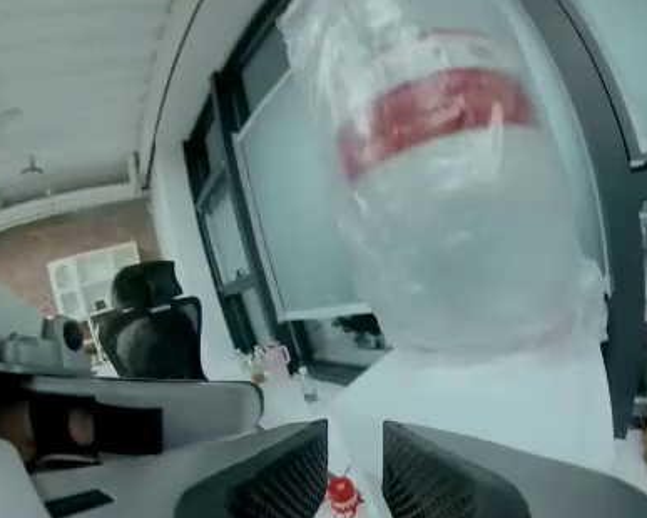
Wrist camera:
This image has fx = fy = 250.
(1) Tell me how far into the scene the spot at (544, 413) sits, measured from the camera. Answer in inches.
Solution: ~5in
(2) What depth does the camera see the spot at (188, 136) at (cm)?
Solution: ~227cm
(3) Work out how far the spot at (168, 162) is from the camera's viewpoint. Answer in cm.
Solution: ~224cm
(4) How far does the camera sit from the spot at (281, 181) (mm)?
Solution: ~1333mm
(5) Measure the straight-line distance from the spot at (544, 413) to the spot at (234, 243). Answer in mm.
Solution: ~2005mm
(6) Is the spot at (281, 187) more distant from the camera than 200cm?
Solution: Nope
